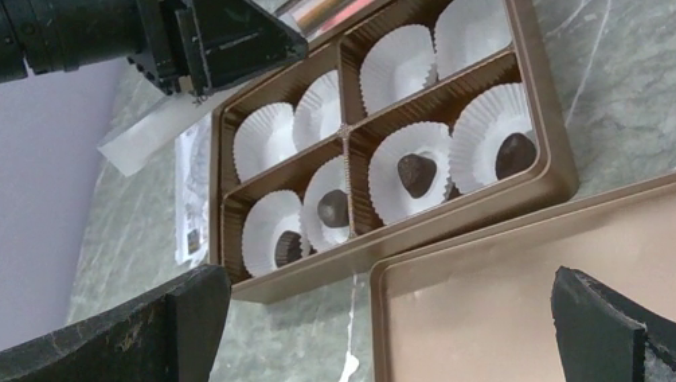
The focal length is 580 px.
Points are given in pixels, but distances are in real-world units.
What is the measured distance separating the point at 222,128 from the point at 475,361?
13.44 inches

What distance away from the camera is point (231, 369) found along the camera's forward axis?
0.56 meters

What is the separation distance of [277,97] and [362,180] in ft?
0.55

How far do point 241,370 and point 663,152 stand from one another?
40.8 centimetres

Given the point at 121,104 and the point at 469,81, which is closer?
the point at 469,81

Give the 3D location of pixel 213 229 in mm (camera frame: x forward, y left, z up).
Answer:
(550, 112, -35)

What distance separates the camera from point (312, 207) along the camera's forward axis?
1.702 ft

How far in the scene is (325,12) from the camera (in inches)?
15.34

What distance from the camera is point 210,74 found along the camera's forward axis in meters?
0.34

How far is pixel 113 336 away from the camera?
99 mm

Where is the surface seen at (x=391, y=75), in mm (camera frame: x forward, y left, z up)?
(500, -47, 98)

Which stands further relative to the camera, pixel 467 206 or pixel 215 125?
pixel 215 125

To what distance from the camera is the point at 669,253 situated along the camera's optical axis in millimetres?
324

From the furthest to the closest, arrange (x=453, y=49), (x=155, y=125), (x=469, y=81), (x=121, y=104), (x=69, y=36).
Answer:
(x=121, y=104) > (x=453, y=49) > (x=469, y=81) > (x=155, y=125) > (x=69, y=36)

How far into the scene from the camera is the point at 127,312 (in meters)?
0.11

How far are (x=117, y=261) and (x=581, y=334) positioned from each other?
2.390 ft

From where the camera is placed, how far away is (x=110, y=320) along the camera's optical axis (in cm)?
10.6

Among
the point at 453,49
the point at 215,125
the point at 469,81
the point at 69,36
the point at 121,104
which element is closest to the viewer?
the point at 69,36

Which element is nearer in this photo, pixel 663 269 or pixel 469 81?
pixel 663 269

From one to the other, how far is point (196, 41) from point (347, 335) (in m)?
0.26

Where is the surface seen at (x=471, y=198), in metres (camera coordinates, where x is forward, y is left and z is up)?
(0.376, -0.088, -0.005)

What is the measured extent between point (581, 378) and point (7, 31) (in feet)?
0.99

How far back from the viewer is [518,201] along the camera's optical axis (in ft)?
1.23
